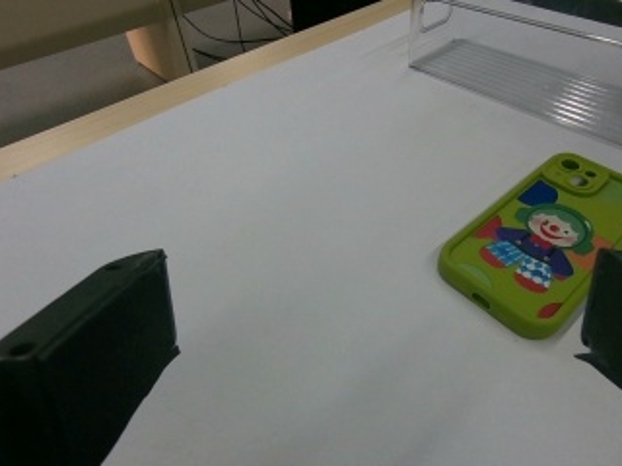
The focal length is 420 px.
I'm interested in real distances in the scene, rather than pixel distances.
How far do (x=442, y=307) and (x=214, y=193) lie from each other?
182mm

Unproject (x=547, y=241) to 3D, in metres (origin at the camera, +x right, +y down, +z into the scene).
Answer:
(0.143, 0.005, 0.244)

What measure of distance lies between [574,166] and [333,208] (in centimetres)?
18.0

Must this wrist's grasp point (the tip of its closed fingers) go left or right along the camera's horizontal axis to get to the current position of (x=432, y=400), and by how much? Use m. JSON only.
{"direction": "right", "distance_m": 0.040}

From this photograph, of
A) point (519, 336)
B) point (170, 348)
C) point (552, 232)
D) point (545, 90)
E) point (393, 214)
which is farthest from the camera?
point (545, 90)

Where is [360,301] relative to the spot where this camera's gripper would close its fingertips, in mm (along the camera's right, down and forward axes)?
(10, 32, 127)

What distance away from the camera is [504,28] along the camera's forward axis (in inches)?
18.91

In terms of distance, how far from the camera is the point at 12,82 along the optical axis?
1.932 m

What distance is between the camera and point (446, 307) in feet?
0.761

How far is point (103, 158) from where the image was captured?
35.8 centimetres

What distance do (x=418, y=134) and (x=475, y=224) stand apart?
122mm

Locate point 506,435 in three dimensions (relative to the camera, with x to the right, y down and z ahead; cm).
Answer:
(8.8, 9.2, 18.3)

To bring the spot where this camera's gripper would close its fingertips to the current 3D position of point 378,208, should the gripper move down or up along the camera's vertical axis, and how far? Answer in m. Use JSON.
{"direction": "up", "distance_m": 0.024}

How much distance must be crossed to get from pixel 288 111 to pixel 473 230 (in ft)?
0.699

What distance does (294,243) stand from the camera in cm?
27.6

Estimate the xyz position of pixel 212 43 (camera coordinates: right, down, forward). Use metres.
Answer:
(-0.445, -0.868, 1.966)

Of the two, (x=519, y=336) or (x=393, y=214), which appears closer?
(x=519, y=336)

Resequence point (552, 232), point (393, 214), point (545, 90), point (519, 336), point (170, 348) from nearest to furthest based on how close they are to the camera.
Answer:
point (170, 348) → point (519, 336) → point (552, 232) → point (393, 214) → point (545, 90)

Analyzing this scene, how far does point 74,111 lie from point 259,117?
1.635 meters

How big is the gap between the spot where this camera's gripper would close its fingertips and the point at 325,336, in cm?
12.4

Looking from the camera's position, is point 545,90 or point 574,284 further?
point 545,90

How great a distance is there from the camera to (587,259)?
0.232 m

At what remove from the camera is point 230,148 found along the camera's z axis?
1.169ft

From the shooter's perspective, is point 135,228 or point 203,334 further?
point 135,228

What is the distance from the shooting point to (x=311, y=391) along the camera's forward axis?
0.206 m

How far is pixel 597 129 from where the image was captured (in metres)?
0.335

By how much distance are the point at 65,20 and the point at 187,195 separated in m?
1.419
